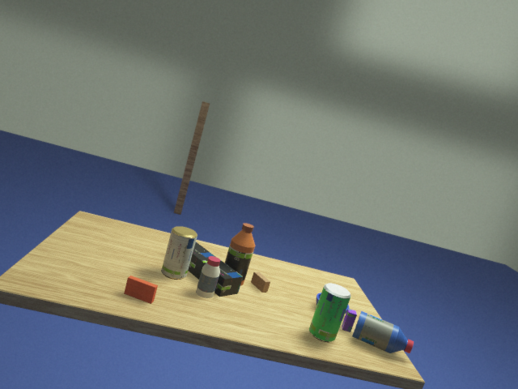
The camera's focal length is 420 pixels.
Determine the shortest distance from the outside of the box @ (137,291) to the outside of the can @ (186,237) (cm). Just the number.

13

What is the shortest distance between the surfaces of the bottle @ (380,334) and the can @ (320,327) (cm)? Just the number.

4

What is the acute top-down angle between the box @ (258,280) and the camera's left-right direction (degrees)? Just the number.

54

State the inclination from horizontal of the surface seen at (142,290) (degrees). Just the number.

90

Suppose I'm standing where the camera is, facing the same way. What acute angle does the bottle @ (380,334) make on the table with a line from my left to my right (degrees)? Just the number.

21

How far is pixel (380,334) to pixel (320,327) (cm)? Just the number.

15

